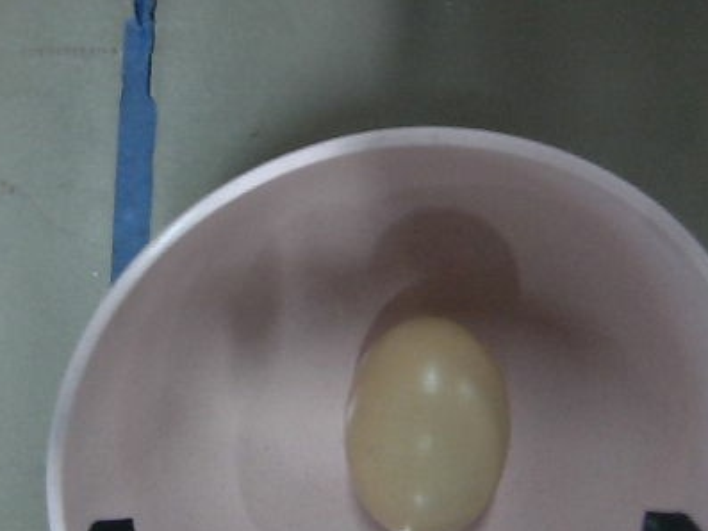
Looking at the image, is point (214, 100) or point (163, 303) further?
point (214, 100)

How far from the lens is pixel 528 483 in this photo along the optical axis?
0.760ft

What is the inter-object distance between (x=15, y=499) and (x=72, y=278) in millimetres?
70

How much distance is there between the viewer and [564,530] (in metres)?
0.221

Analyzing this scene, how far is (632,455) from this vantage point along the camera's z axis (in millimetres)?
210

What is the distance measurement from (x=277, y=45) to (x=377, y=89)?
0.029 meters

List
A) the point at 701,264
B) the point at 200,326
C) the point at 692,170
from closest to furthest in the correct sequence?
the point at 701,264 → the point at 200,326 → the point at 692,170

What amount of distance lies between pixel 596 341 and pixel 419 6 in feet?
0.321

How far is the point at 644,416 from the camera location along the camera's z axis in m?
0.206

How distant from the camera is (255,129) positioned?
22.1 centimetres

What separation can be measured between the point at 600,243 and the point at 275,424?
0.336 ft

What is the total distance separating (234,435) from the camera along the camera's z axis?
8.98 inches

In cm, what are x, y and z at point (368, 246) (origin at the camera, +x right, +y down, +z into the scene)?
(0.4, -0.5, 21.9)

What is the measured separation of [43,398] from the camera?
233 millimetres

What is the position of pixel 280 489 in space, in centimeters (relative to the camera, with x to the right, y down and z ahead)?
(-2.1, 6.3, 23.4)

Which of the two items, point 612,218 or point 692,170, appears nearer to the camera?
point 612,218

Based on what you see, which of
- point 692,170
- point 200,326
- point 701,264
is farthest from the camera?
point 692,170

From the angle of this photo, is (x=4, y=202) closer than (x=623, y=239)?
No

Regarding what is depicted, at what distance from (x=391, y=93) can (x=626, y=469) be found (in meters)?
0.114

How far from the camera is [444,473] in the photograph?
205 mm

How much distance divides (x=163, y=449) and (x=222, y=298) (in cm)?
4.0

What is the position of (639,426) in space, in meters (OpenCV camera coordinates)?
(0.070, 0.040, 0.208)

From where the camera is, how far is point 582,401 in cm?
22.2
